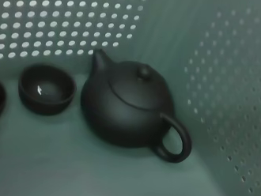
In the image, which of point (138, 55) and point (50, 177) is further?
point (138, 55)

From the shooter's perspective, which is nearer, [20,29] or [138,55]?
[20,29]

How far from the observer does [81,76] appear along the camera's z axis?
43.4cm

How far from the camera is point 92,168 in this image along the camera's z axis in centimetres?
38.4

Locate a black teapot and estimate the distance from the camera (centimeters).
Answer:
(123, 104), 38.4 centimeters

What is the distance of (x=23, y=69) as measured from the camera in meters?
0.399

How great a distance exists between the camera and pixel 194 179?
0.410 meters

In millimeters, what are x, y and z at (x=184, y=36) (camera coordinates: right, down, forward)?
(47, -54, 420)

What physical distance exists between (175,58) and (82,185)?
145mm

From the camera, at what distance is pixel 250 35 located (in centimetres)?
36.0

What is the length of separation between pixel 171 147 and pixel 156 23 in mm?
110

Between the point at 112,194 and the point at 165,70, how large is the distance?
0.440ft

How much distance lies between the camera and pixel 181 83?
0.438 m

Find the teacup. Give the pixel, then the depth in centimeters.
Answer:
(46, 92), 39.9 centimeters

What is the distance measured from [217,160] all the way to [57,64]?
160 millimetres

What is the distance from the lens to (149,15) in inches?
16.22

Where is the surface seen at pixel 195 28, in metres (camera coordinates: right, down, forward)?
(0.055, -0.059, 0.410)

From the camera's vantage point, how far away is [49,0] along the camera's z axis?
1.171 ft
